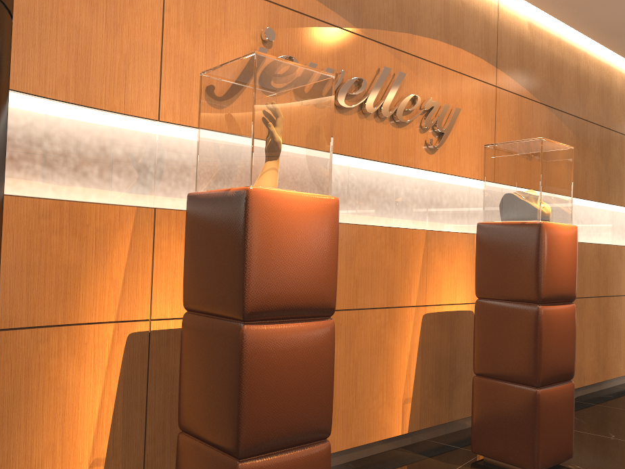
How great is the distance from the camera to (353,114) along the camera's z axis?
361cm

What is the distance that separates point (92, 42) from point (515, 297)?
2.69 m

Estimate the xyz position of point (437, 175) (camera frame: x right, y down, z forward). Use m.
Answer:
(0.87, -0.41, 4.15)

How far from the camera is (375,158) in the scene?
3.74m

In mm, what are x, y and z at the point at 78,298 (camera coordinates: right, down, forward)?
(-981, 267, 2530)

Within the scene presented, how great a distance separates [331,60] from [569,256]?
1.88 m

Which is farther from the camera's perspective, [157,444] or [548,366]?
[548,366]

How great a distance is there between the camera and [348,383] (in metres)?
3.58

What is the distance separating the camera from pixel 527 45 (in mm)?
4928

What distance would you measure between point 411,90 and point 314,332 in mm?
2202

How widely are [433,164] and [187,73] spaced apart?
191 centimetres

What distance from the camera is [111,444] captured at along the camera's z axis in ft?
8.64

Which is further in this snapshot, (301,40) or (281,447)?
(301,40)

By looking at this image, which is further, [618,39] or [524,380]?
[618,39]

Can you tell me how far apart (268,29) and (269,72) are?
102 centimetres

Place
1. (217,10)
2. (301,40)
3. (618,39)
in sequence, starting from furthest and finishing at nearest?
(618,39) → (301,40) → (217,10)

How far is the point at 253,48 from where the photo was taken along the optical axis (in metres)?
3.13

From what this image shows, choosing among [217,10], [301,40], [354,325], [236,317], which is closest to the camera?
[236,317]

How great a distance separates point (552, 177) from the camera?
11.9ft

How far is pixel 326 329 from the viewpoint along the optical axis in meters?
2.38

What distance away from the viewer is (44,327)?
2.43 m

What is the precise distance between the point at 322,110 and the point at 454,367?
254 cm

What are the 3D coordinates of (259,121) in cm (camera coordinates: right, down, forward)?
(-20, -42, 221)
